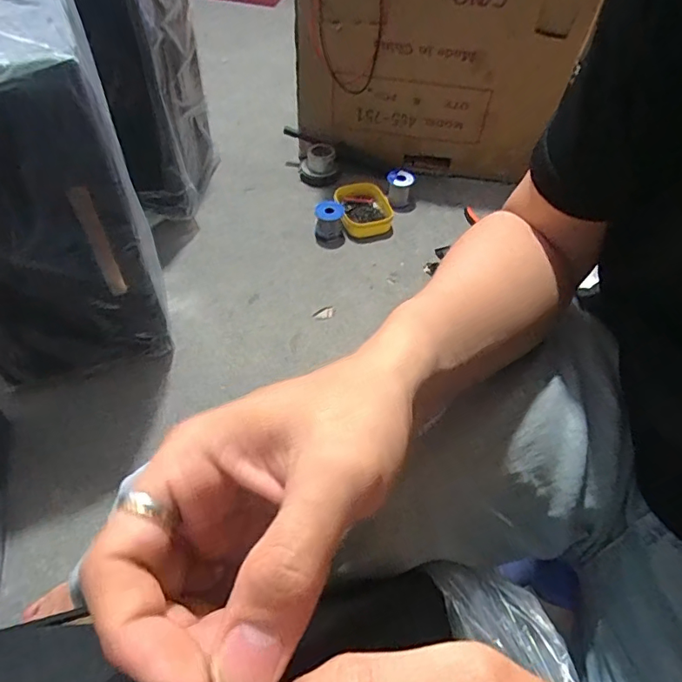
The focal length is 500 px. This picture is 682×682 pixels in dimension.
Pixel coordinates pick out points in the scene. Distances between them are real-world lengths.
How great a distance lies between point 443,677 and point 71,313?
788 mm

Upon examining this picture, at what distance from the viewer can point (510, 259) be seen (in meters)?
0.337

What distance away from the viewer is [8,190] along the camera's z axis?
60.0cm

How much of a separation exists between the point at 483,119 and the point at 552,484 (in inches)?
40.61

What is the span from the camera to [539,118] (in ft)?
3.683

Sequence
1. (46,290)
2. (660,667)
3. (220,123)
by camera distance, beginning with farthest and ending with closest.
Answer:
(220,123) → (46,290) → (660,667)

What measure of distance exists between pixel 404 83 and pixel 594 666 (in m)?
1.115

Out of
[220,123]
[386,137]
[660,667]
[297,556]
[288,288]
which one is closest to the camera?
[297,556]

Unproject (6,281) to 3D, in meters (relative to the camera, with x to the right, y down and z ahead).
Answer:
(-0.453, -0.081, 0.677)

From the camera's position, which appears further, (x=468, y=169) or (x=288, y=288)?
(x=468, y=169)

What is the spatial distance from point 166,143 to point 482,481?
3.179 feet

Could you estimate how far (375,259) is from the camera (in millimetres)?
1098

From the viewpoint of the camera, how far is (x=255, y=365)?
94.0 cm

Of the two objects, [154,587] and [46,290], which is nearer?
[154,587]

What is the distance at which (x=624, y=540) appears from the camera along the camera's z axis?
0.374 m

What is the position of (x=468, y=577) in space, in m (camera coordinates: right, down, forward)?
(0.084, 0.156, 0.329)

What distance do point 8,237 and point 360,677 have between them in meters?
0.698

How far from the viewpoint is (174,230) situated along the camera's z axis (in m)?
1.101

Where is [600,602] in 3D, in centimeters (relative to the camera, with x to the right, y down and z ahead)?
(20.1, 20.2, 38.7)

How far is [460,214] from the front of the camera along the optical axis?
3.937 ft

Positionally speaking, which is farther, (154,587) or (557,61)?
(557,61)

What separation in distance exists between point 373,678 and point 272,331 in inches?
34.06

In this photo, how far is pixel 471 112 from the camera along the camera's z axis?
1.154 metres
